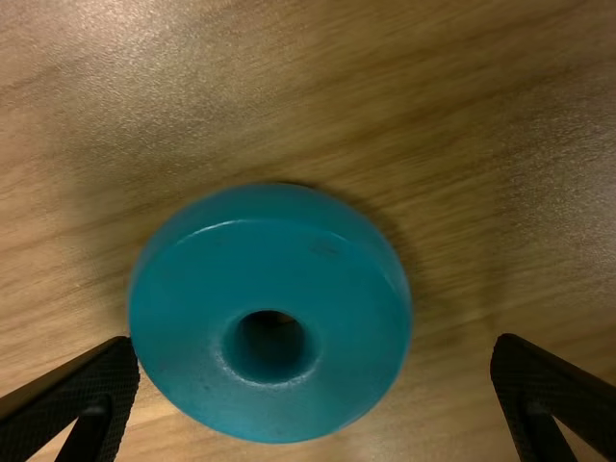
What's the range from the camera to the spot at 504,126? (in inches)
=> That's 3.1 in.
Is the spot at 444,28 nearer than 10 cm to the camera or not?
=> Yes.
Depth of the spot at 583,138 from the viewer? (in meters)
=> I'd say 0.081 m.
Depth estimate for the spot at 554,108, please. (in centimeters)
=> That's 7.8 cm.
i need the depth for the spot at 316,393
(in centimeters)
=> 8.3 cm from the camera.
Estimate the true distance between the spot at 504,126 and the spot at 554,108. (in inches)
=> I get 0.4 in.
